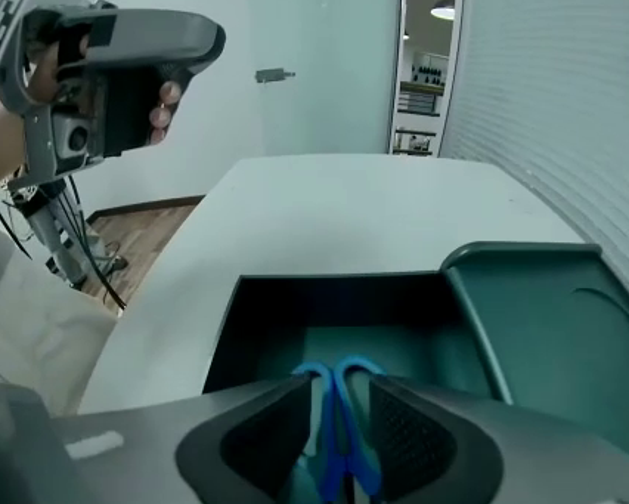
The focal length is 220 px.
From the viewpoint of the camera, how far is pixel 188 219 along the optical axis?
0.309 meters

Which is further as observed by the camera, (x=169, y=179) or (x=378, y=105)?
(x=169, y=179)

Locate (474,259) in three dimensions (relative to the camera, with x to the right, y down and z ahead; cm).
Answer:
(9.3, 0.3, 11.1)

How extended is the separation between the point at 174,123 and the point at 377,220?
197.7cm

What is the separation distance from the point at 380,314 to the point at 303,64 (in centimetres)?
165.5

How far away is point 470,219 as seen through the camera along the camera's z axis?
10.50 inches

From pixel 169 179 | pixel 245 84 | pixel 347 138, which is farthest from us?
pixel 169 179

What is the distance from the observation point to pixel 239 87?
1.305 m

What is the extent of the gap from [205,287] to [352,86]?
1.671 m

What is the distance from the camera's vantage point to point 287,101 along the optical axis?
137.1cm

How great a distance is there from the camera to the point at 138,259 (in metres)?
1.570

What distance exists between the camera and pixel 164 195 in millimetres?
1963

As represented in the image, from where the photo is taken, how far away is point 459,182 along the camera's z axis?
1.171 ft

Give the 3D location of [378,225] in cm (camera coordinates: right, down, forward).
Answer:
(7.8, -3.3, 26.4)

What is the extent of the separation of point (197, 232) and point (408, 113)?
7.613 feet

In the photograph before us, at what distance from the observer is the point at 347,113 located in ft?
4.787

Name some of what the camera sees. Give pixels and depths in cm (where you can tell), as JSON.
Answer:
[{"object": "blue-handled scissors", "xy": [337, 426]}, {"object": "box", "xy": [309, 294], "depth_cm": 14.4}]

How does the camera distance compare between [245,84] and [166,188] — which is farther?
[166,188]
